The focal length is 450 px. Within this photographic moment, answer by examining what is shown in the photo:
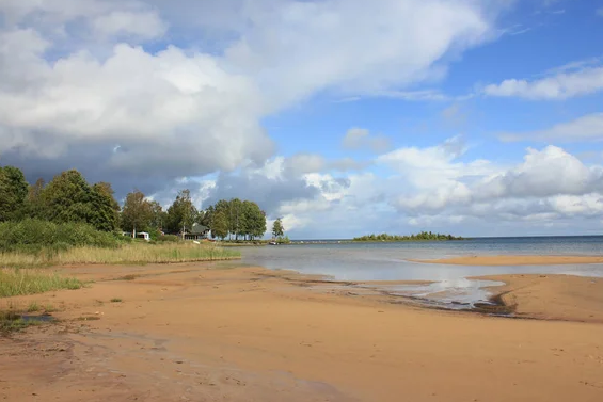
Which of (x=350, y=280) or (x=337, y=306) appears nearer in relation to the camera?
(x=337, y=306)

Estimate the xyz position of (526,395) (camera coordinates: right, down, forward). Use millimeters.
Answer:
(3186, 2750, 6413)

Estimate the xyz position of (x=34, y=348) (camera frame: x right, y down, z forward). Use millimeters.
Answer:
(-5009, 2766, 8399)

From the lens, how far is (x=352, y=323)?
12.0 m

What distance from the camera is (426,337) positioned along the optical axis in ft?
33.2

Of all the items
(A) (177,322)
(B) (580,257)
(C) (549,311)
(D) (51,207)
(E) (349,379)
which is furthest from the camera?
(D) (51,207)

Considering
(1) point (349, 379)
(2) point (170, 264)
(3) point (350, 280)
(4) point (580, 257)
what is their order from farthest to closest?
1. (4) point (580, 257)
2. (2) point (170, 264)
3. (3) point (350, 280)
4. (1) point (349, 379)

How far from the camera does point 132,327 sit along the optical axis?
11.2m

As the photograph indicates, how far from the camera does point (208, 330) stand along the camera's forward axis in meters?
11.1

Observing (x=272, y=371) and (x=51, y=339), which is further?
(x=51, y=339)

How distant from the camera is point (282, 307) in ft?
49.0

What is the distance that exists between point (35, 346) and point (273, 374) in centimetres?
484

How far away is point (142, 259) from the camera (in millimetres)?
40174

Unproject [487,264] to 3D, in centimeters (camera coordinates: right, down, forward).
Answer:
(1697, 586, 4130)

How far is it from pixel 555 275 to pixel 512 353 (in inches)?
879

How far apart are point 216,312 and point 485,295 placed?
12007 mm

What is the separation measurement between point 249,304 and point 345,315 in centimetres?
403

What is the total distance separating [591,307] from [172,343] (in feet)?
47.4

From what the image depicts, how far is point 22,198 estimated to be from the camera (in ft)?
213

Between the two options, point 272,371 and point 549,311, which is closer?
point 272,371

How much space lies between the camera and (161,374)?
6902 mm

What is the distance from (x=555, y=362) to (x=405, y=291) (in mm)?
13028

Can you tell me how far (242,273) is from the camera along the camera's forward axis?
104 feet
